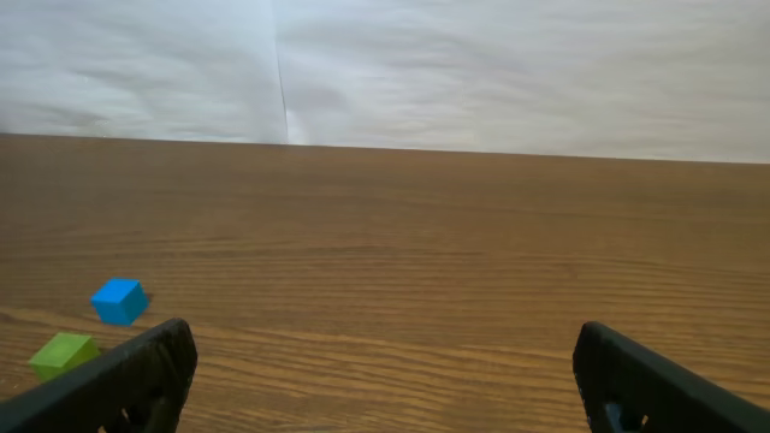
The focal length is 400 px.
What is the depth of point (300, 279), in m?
0.376
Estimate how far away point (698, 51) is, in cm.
51.4
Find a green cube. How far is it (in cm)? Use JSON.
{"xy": [64, 353], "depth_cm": 26.9}
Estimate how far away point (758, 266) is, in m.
0.389
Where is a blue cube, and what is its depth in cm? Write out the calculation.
Location: (119, 302)
Opposite edges: (101, 320), (139, 283)
Apparent size = sqrt((139 - 101)^2 + (320 - 283)^2) = 53 px
True size ≈ 4.2 cm
Depth = focal length * true size / apparent size = 400 * 4.2 / 53 = 31.7 cm
